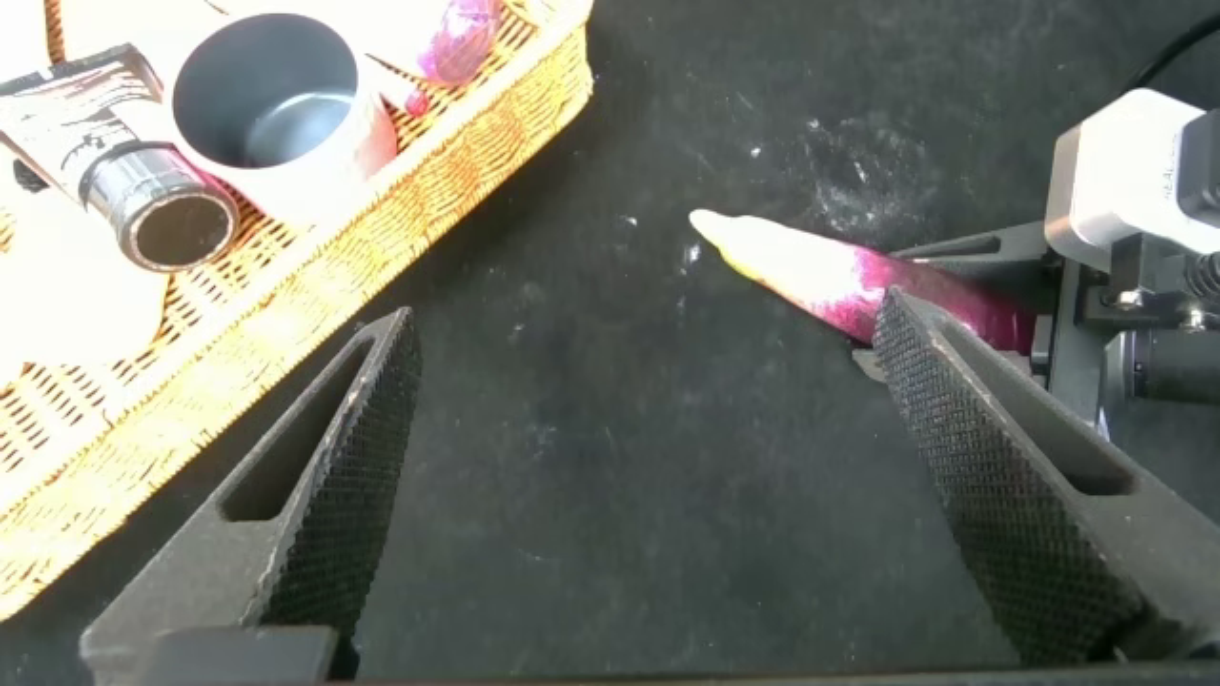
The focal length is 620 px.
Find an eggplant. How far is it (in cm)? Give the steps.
Position in the image: (837, 282)
Endpoints: (846, 332), (869, 249)
Apparent size = sqrt((869 - 846)^2 + (332 - 249)^2) = 86 px
True size ≈ 3.9 cm
Depth = focal length * true size / apparent size = 620 * 3.9 / 86 = 28.1 cm
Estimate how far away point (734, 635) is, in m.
0.27
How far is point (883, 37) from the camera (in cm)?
34.5
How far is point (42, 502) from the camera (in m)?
0.23
